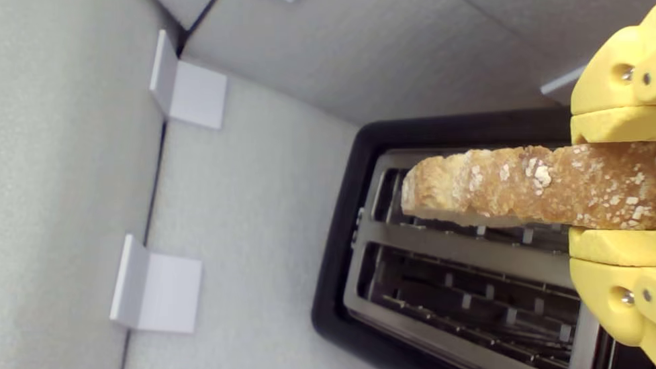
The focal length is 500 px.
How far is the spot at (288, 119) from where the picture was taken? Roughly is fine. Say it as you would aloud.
Sixty centimetres.
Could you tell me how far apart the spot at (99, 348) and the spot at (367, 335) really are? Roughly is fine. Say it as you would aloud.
Twenty-two centimetres.
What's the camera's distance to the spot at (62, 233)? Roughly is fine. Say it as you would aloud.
Thirty-five centimetres.
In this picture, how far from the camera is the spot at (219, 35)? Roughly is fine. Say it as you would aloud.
Fifty-two centimetres.
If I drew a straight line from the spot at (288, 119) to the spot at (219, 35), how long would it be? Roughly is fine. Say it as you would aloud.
Thirteen centimetres.
